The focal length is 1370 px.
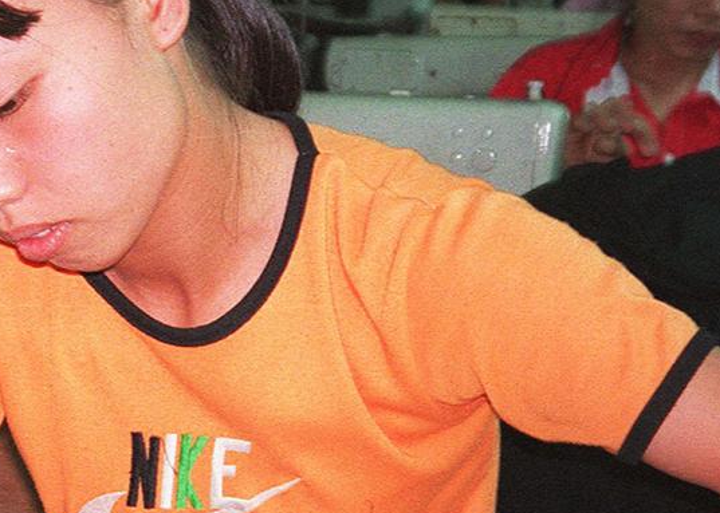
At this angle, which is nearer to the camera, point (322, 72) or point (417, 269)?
point (417, 269)

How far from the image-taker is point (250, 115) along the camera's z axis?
0.95 m

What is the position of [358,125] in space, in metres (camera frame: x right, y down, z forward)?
(0.00, -0.16, 1.64)

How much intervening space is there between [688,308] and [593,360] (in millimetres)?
603

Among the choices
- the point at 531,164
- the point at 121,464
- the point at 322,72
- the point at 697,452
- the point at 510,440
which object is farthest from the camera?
the point at 322,72

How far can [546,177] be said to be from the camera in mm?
1580

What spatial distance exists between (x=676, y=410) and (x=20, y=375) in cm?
43

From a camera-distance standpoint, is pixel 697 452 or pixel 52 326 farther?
pixel 52 326

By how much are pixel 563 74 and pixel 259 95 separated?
1346 mm

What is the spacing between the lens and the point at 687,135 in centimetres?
217

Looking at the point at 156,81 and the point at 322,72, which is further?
the point at 322,72

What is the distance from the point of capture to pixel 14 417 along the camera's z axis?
932mm

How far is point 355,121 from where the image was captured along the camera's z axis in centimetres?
164

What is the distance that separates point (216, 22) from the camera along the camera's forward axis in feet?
3.08

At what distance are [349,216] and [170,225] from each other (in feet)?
0.38

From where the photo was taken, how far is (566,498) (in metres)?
1.23

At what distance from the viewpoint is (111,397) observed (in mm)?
898

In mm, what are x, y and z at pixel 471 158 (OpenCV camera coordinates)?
(125, -112, 1596)

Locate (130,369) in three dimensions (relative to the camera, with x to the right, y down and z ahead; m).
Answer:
(-0.15, 0.07, 0.90)

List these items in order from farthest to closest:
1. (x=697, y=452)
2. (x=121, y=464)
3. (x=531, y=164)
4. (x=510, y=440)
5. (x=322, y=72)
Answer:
(x=322, y=72)
(x=531, y=164)
(x=510, y=440)
(x=121, y=464)
(x=697, y=452)

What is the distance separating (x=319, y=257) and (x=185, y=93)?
5.3 inches

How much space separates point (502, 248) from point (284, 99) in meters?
0.27

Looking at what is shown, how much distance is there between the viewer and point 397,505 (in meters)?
0.91
